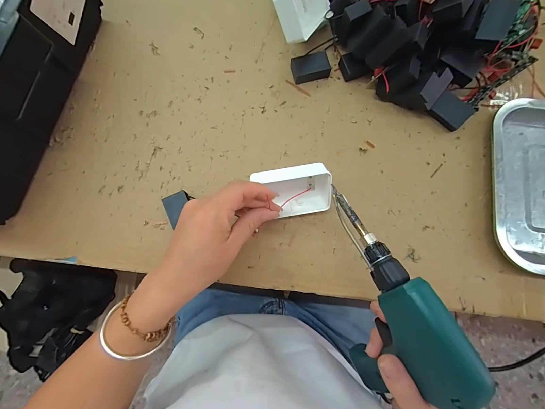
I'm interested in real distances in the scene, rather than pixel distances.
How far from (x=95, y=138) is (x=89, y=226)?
0.383 feet

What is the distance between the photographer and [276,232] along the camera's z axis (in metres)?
0.30

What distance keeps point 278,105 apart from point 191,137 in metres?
0.12

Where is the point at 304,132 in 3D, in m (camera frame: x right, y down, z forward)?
(0.042, -0.095, 0.326)

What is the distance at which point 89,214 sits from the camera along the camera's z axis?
12.19 inches

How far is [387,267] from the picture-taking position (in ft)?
0.64

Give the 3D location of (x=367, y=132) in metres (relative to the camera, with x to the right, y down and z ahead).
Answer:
(0.125, -0.094, 0.324)

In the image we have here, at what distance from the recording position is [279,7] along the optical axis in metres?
0.28

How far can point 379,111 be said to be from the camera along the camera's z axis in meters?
0.33

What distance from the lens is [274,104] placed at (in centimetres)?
33.6

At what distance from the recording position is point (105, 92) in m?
0.34

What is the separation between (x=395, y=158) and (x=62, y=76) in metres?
0.45

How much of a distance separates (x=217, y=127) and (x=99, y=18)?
244 mm

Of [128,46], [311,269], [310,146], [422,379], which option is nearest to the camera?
[422,379]

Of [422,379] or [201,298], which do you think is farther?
[201,298]

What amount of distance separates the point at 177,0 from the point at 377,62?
1.037 feet

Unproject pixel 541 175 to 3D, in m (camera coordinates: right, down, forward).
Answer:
(0.332, -0.036, 0.305)

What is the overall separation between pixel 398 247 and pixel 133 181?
340mm

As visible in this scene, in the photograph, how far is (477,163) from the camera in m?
0.31

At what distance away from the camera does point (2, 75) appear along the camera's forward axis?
0.24 meters

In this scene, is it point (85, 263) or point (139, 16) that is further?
point (139, 16)

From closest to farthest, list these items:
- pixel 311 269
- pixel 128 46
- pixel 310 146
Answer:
pixel 311 269 < pixel 310 146 < pixel 128 46

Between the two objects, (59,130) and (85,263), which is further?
(59,130)
